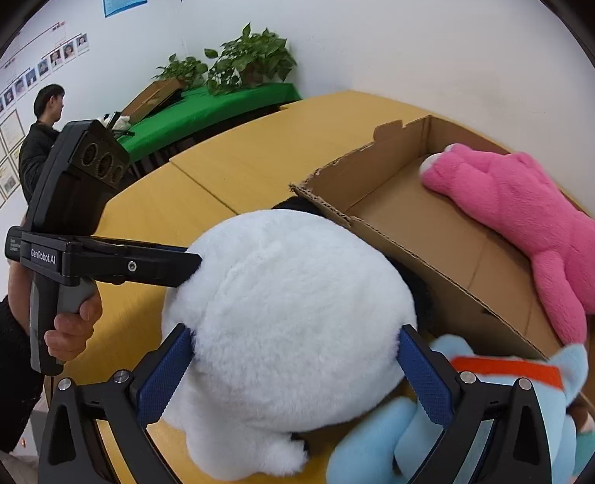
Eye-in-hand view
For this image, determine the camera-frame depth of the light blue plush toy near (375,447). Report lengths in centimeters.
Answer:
8.9 centimeters
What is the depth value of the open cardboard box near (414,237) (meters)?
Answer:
0.252 meters
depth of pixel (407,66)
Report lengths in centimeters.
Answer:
61.0 centimeters
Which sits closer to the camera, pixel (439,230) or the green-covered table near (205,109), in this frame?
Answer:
pixel (439,230)
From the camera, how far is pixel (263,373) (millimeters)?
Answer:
86 millimeters
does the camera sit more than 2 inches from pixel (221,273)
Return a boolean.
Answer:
true
